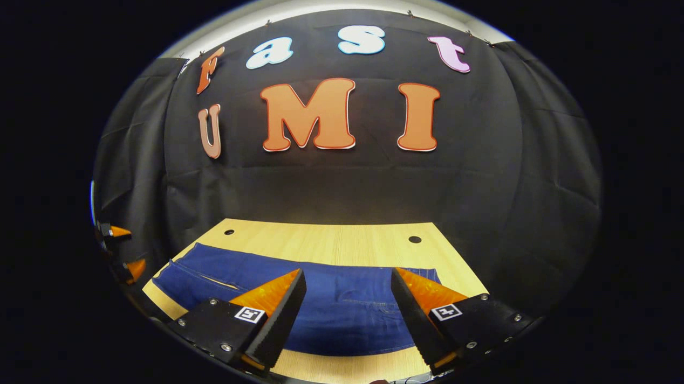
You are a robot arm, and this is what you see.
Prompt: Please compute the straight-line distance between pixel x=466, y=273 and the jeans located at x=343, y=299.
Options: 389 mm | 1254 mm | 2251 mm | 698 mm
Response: 389 mm

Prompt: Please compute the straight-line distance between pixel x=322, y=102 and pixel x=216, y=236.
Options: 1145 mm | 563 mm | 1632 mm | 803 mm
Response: 803 mm

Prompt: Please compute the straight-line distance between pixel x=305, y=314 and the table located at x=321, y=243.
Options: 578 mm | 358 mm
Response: 358 mm

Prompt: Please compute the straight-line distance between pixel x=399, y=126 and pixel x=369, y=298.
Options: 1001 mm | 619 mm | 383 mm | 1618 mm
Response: 619 mm

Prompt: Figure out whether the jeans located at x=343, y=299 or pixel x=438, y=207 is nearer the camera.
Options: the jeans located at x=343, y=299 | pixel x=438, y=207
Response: the jeans located at x=343, y=299

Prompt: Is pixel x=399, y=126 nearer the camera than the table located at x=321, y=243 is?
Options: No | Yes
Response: Yes

